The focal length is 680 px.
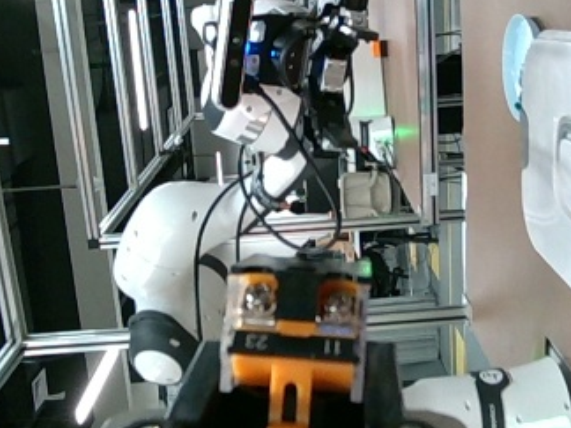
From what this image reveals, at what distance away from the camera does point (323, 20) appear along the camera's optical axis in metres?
0.61

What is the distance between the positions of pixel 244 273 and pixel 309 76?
48.4 cm

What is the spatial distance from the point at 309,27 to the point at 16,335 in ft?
4.72

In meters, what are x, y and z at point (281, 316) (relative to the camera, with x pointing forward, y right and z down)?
(0.143, -0.001, 0.020)

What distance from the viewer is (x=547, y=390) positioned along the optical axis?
106.6 centimetres

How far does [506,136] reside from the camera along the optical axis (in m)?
1.29

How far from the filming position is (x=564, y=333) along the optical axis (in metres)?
1.07

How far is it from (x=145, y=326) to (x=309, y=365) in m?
0.74

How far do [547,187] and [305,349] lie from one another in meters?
0.58

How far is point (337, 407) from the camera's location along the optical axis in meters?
0.14

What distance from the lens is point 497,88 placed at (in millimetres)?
1327

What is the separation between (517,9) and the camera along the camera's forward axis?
1157mm

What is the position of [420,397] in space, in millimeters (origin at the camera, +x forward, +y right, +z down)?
(1118, 219, 292)

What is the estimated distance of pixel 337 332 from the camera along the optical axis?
0.464ft

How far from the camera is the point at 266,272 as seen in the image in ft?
0.49

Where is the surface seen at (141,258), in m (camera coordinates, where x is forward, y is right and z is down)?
(0.888, -0.178, 0.053)

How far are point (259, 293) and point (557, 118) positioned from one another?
0.55 metres
